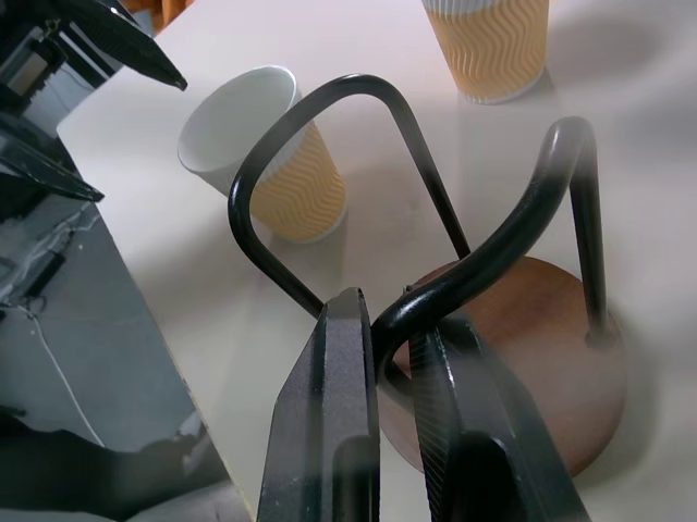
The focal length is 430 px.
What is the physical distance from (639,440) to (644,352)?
0.108 ft

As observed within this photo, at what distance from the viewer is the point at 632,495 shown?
14.9 centimetres

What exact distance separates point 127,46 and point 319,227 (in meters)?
0.138

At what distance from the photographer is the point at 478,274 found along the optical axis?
0.077m

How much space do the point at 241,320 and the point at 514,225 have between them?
0.706ft

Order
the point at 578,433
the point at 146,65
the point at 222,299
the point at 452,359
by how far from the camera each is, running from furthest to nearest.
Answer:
the point at 222,299, the point at 146,65, the point at 578,433, the point at 452,359

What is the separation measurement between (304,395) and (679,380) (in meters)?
0.162

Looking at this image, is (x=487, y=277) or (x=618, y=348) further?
(x=618, y=348)

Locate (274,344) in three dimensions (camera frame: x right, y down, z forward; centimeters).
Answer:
(-4.1, 4.7, 24.7)

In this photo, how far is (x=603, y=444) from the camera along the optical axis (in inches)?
6.19

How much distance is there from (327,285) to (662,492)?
17.2 centimetres

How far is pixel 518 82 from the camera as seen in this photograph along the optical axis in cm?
25.4

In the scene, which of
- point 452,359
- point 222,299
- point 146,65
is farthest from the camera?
point 222,299

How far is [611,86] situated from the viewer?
0.761 ft

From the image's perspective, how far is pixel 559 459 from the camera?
0.060m

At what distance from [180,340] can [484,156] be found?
0.221m

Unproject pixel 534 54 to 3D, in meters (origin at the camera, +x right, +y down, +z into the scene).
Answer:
(0.109, -0.121, 0.247)

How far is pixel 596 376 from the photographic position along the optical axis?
0.166 m

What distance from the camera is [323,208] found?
0.261 meters

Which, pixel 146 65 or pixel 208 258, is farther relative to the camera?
pixel 208 258

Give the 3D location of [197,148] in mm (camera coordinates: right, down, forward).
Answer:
(-81, -62, 232)

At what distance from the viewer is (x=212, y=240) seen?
31.4 cm

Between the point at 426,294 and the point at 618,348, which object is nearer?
the point at 426,294
